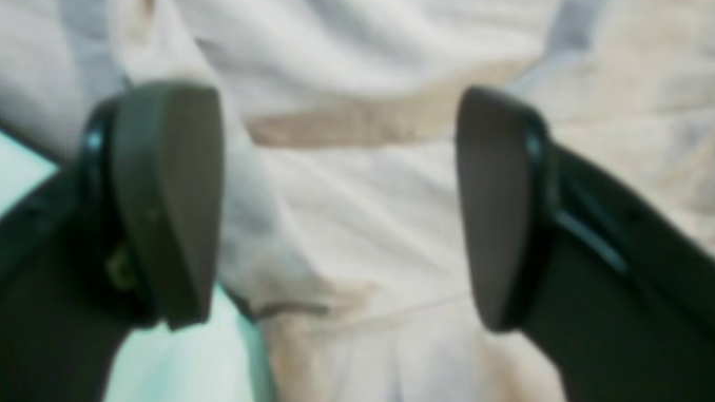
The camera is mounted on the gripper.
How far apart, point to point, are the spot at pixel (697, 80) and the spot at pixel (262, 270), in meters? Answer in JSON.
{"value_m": 0.161}
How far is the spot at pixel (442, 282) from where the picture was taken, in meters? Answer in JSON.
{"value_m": 0.181}
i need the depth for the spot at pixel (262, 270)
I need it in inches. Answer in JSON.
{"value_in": 6.4}
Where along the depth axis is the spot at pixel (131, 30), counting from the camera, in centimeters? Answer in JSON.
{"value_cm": 16.5}
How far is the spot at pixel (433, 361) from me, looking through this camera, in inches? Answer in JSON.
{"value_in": 7.0}
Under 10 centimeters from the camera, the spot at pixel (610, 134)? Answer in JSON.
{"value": false}
